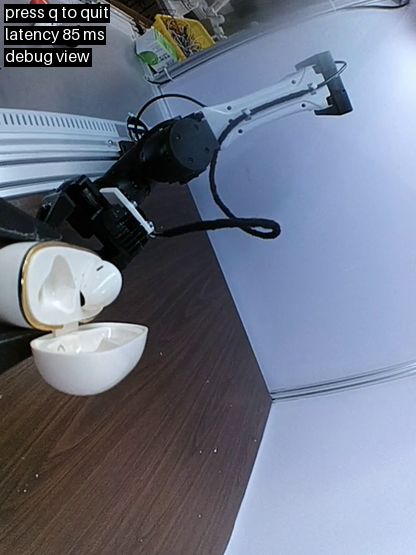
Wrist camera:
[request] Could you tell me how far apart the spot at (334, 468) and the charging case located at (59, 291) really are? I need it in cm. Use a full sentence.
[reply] The spot at (334, 468) and the charging case located at (59, 291) sit about 75.4 cm from each other.
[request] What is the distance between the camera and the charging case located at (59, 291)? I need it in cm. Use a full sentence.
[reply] The depth of the charging case located at (59, 291) is 7.6 cm.
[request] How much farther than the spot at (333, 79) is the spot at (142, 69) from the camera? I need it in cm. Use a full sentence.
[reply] The depth of the spot at (142, 69) minus the depth of the spot at (333, 79) comes out to 36.5 cm.
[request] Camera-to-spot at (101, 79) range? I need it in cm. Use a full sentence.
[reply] Along the camera's viewing axis, the spot at (101, 79) is 51.8 cm out.
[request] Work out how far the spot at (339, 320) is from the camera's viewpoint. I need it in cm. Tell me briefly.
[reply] The spot at (339, 320) is at a depth of 80.4 cm.
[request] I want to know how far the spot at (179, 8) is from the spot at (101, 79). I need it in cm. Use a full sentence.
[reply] The estimated distance from the spot at (101, 79) to the spot at (179, 8) is 87.5 cm.
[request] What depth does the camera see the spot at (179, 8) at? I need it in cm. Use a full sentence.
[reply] The z-distance from the camera to the spot at (179, 8) is 97.2 cm.
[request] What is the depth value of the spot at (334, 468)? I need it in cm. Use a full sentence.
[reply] From the viewpoint of this photo, the spot at (334, 468) is 58.8 cm away.
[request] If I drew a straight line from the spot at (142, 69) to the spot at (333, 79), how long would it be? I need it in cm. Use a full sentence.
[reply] Taking depth into account, the spot at (142, 69) and the spot at (333, 79) are 58.3 cm apart.
